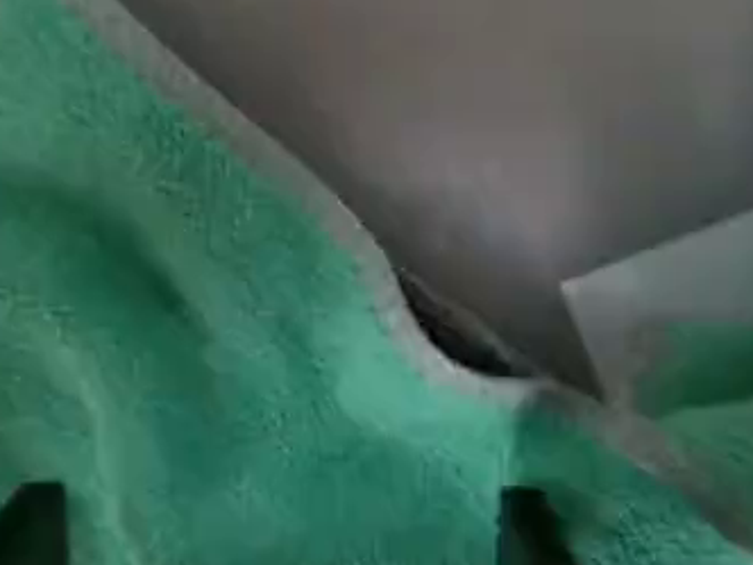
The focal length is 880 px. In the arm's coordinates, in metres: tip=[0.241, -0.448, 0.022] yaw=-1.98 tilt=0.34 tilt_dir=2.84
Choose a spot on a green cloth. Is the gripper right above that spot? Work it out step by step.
Green cloth: pixel (44, 268)
Spot straight below the gripper: (286, 511)
Error right in the image ≈ -0.035 m
Error up in the image ≈ 0.049 m
Image right, in the arm's axes = (cos(yaw), sin(yaw)) = (cos(-1.98), sin(-1.98)) = (-0.398, -0.917)
Image up, in the arm's axes = (-sin(yaw), cos(yaw)) = (0.917, -0.398)
Move = error right * image right + error up * image up = -0.035 * (-0.398, -0.917) + 0.049 * (0.917, -0.398) = (0.059, 0.013) m
Goal = tip + move = (0.241, -0.448) + (0.059, 0.013) = (0.300, -0.435) m
Distance to move = sqrt(0.059^2 + 0.013^2) = 0.060 m
Lined up (within 0.02 m)? 0.060 >= 0.02, so no
